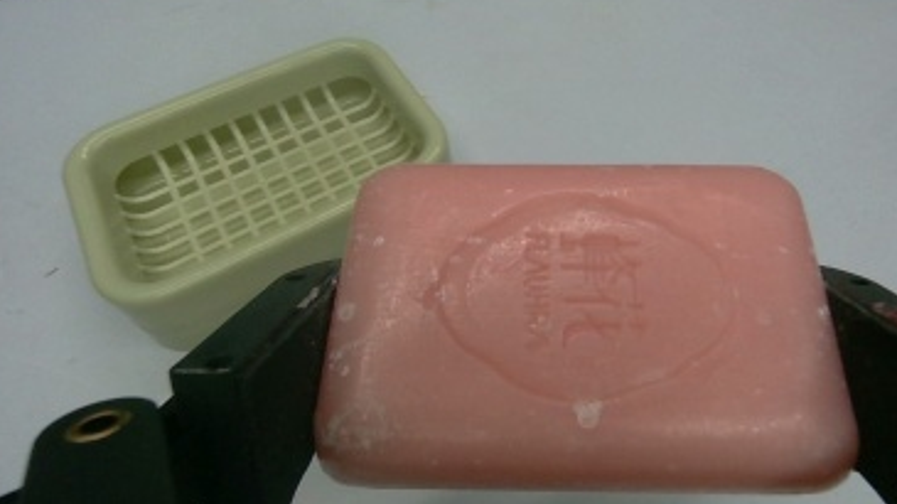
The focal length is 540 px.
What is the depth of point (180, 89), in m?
0.25
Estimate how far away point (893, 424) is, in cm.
7.0
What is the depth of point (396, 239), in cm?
8.4
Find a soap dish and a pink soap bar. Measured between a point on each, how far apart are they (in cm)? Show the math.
Soap dish: at (212, 183), depth ~ 20.5 cm
Pink soap bar: at (583, 340), depth ~ 7.5 cm
Gap in the image plane ~ 13.3 cm
Depth gap = 20.5 - 7.5 = 13.0 cm
Straight-line distance = sqrt(gap in the image plane**2 + depth gap**2) = sqrt(13.3**2 + 13.0**2) = 18.6 cm
